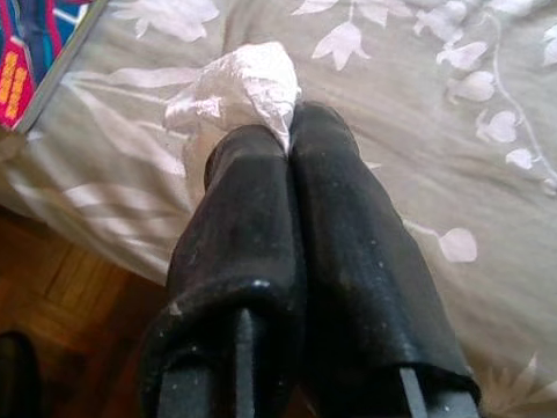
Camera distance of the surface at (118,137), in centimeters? ~28.2 centimeters
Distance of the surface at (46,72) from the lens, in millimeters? ~266 millimeters
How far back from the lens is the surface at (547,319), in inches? ~11.2 inches
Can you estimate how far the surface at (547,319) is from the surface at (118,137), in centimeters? ~28.3 centimeters
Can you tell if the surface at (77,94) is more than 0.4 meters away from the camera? No
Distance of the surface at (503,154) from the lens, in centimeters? ~29.0 centimeters
